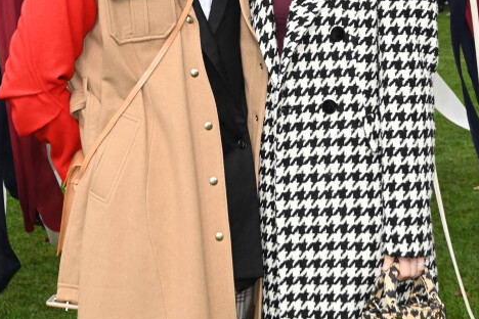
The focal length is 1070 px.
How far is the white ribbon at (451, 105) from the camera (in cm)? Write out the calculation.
Edge pixels: (433, 83), (469, 128)
Physical size: about 21.5 cm
Size in pixels = sqrt((469 - 433)^2 + (128 - 83)^2) = 58 px
Distance = focal length * physical size / size in pixels = 1070 * 21.5 / 58 = 396.6 cm
